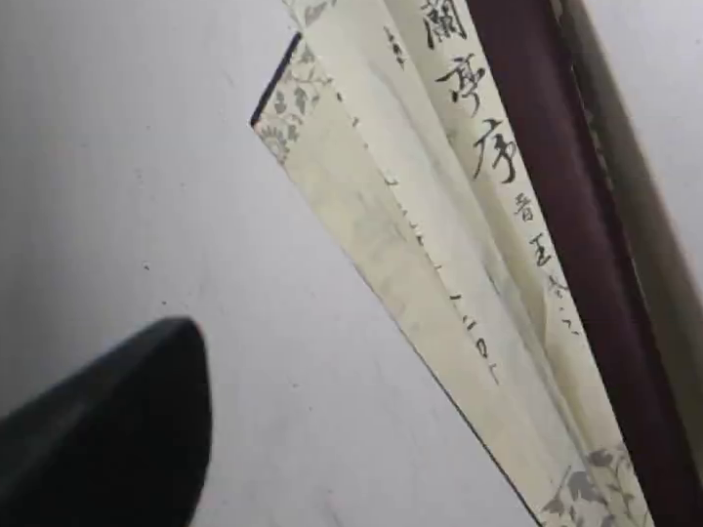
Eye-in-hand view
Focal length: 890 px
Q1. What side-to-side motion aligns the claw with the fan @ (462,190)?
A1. Left by 0.2 centimetres

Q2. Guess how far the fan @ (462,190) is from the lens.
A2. 23.6 centimetres

